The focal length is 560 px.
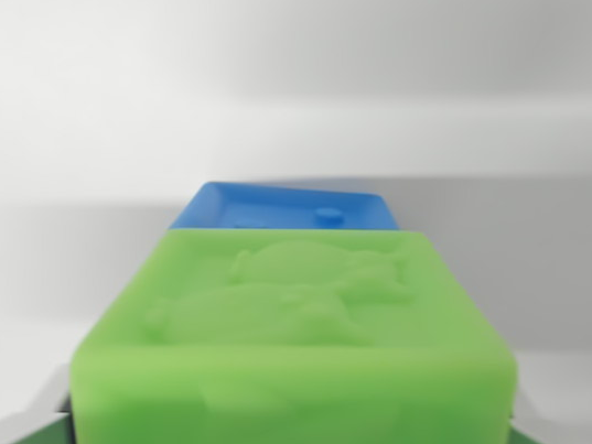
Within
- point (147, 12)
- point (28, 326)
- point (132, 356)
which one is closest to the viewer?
point (132, 356)

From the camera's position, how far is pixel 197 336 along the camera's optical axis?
0.076 metres

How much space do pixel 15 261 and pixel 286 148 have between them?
9.0cm

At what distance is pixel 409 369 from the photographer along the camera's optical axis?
7.3cm

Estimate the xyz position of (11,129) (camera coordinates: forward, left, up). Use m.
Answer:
(0.161, 0.081, 0.026)

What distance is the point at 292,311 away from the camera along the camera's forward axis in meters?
0.082

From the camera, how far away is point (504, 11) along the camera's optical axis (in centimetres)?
15.2

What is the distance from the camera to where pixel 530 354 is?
179 mm

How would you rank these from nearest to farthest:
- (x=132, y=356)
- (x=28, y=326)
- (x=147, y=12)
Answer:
1. (x=132, y=356)
2. (x=147, y=12)
3. (x=28, y=326)

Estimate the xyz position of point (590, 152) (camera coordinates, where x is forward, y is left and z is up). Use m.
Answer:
(0.162, -0.084, 0.020)

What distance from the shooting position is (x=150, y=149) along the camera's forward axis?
162mm

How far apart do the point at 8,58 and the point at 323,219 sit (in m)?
0.098

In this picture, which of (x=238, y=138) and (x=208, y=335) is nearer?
(x=208, y=335)

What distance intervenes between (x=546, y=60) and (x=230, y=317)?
4.84 inches

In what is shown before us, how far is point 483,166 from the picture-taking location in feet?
0.536

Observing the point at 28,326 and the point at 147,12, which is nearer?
the point at 147,12

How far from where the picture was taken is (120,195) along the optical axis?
0.545 ft

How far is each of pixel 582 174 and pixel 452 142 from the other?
0.129 feet

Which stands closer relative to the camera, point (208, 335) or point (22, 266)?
point (208, 335)

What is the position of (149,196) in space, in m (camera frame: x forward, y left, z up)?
(0.166, 0.044, 0.008)

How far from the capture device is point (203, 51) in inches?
6.11

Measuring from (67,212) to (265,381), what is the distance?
0.386ft
